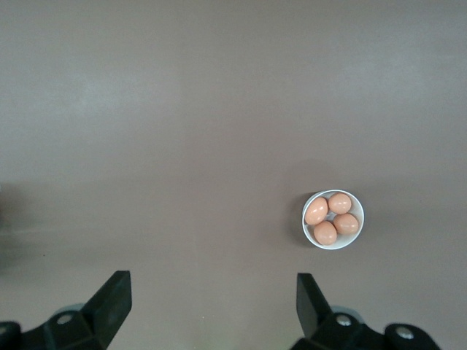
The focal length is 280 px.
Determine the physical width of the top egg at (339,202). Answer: In reality, the top egg at (339,202) is 4.1 cm wide.
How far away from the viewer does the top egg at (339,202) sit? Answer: The camera is separated from the top egg at (339,202) by 53.1 cm.
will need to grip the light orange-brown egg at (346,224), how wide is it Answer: The width across the light orange-brown egg at (346,224) works out to 4.2 cm.
